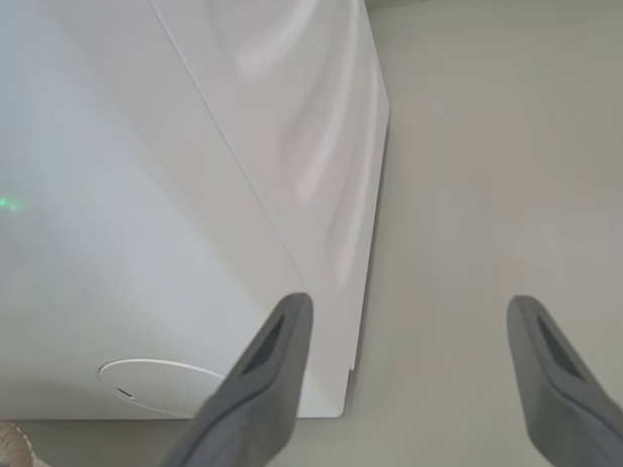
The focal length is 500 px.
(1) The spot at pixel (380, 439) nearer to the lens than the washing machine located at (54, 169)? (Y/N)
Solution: N
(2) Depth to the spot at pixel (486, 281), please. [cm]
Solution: approximately 42.0 cm
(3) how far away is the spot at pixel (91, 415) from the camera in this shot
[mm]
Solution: approximately 415 mm
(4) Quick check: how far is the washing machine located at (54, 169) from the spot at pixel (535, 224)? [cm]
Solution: approximately 39.2 cm
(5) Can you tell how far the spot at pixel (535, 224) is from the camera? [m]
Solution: approximately 0.443 m
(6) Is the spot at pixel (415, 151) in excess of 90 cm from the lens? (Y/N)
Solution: N
